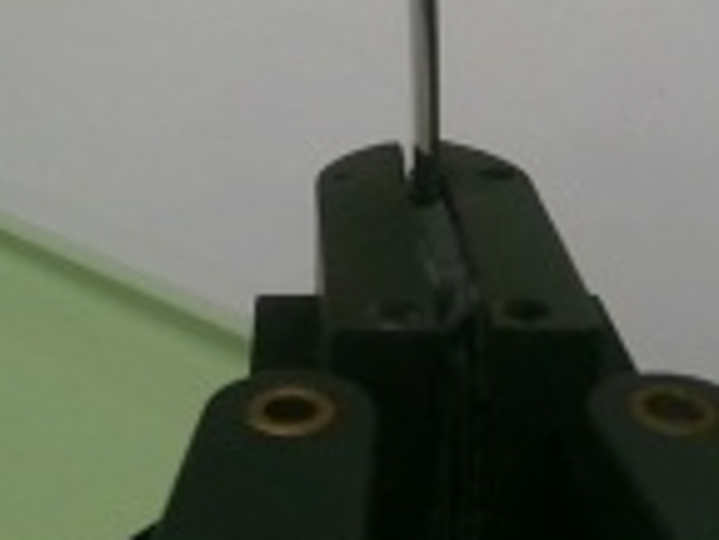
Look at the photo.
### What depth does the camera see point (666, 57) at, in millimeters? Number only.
365

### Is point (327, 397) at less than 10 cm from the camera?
yes

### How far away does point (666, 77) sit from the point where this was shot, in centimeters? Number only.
36.0

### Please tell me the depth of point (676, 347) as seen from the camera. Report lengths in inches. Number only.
11.9

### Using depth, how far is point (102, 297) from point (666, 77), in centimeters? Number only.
20.2

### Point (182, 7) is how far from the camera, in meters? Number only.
0.459

